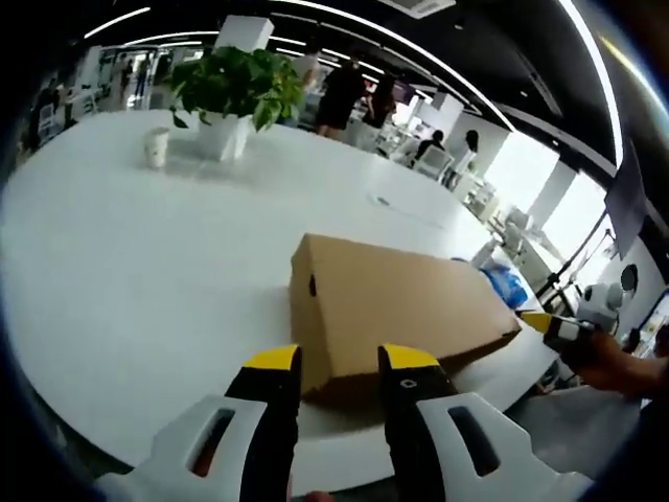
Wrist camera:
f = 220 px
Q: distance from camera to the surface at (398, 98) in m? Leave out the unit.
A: 2.72
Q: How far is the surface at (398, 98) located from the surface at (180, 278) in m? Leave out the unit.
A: 3.58
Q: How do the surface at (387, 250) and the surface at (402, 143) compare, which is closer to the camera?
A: surface at (387, 250)
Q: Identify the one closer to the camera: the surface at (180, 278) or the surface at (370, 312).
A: surface at (370, 312)
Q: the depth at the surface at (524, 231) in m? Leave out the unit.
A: 3.03
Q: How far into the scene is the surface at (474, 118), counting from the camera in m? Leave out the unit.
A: 4.94
